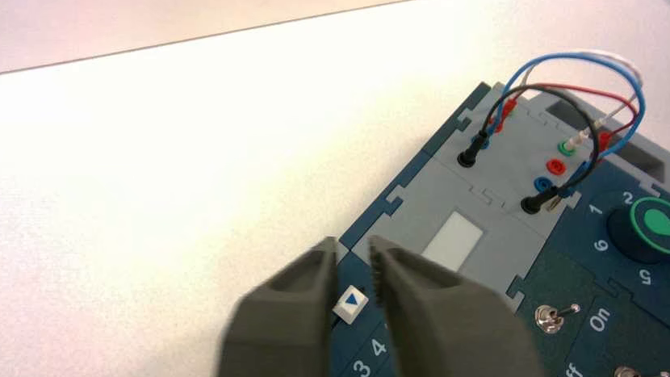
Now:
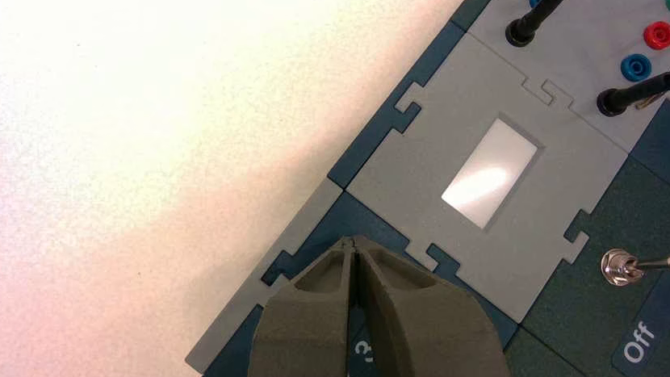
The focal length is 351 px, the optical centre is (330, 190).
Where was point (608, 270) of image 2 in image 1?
[541, 321]
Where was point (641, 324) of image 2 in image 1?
[571, 365]
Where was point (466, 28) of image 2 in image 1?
[432, 154]
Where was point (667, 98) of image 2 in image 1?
[567, 205]
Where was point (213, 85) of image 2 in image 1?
[254, 185]
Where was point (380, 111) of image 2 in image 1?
[375, 201]
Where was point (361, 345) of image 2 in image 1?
[358, 364]
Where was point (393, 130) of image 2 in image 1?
[384, 213]
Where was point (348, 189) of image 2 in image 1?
[352, 250]
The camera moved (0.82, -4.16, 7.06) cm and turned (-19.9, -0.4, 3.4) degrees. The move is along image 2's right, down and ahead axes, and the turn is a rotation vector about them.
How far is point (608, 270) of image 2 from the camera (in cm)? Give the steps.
In image 1: (541, 321)
Lens distortion: small
With the camera's turn undone = (541, 321) rotated by (19.9, 0.4, -3.4) degrees = (536, 182)
Shift in y = 182 - 270 = -88 px
Pixels from centre = 182 - 190 = -8 px
Depth = (focal length * move down - pixels from centre * move ahead) / shift = (351 * (-4.16) - (-8) * 7.06) / (-88) = (-1460.16 - (-56.48)) / (-88) = -1403.68 / (-88) = 16.0 cm
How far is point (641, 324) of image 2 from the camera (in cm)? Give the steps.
In image 1: (571, 365)
Lens distortion: small
With the camera's turn undone = (571, 365) rotated by (19.9, 0.4, -3.4) degrees = (557, 218)
Shift in y = 218 - 324 = -106 px
Pixels from centre = 218 - 190 = 28 px
Depth = (focal length * move down - pixels from centre * move ahead) / shift = (351 * (-4.16) - 28 * 7.06) / (-106) = (-1460.16 - 197.68) / (-106) = -1657.84 / (-106) = 15.6 cm
